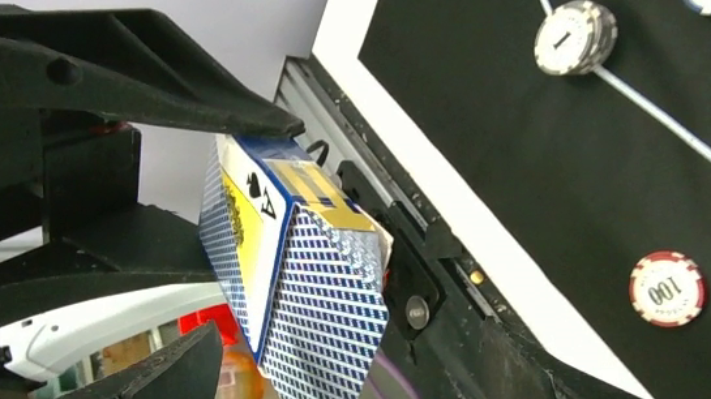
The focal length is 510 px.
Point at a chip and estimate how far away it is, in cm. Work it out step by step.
Pixel: (668, 292)
Endpoints: (667, 251), (667, 326)
Size in the image = 326 - 251 = 75 px
Real size ~ 4.2 cm
Distance from the camera = focal length * real size / size in the image = 510 * 4.2 / 75 = 28.6 cm
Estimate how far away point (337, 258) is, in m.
0.138
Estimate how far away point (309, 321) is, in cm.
15.3
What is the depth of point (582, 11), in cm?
29.5
